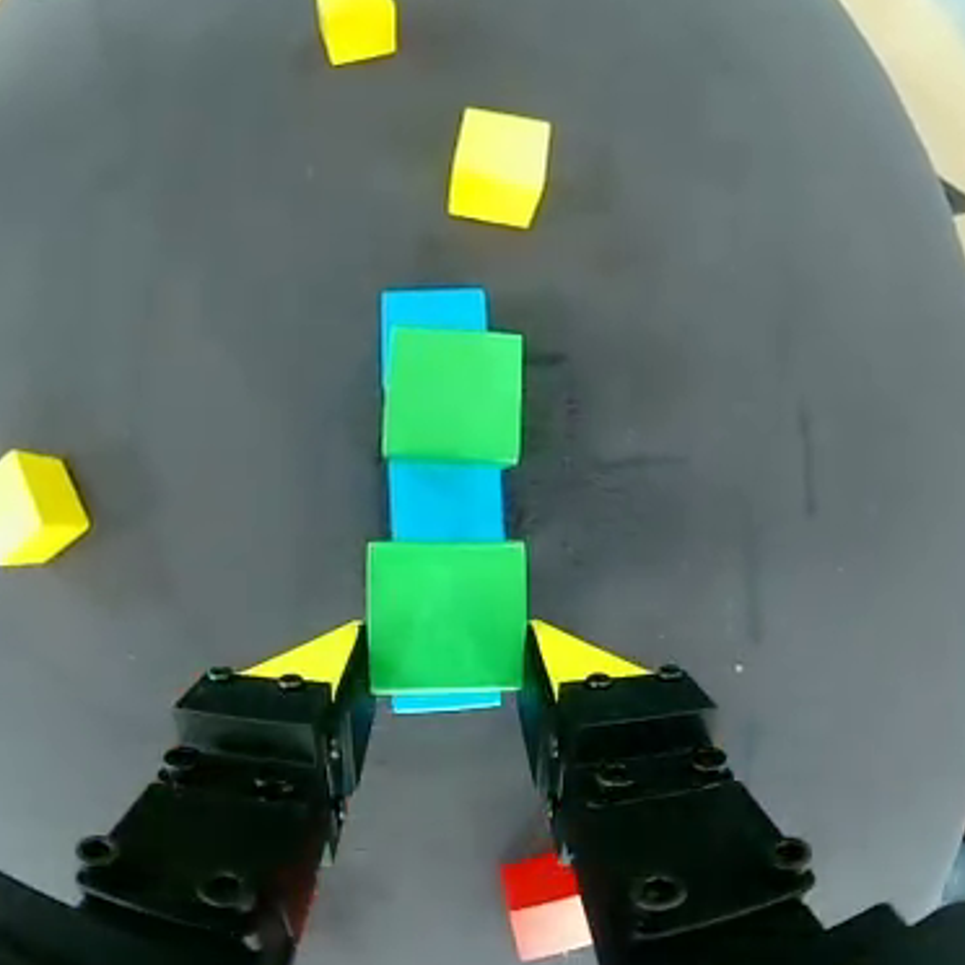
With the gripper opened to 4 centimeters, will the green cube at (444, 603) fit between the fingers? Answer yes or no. yes
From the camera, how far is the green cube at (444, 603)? The green cube at (444, 603) sits about 9.9 centimeters away.
